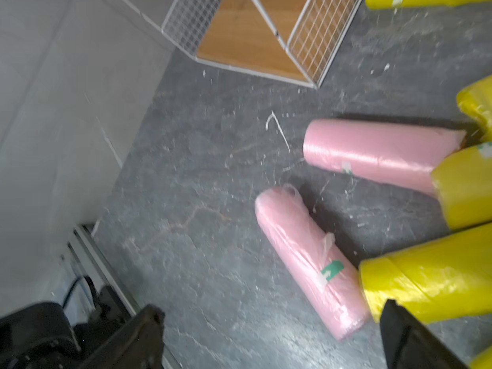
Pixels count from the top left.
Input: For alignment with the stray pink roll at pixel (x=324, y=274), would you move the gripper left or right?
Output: right
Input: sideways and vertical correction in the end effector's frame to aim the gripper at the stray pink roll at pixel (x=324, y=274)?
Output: right 3.8 cm; down 9.1 cm
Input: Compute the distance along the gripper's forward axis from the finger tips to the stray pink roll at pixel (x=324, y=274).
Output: approx. 10.2 cm
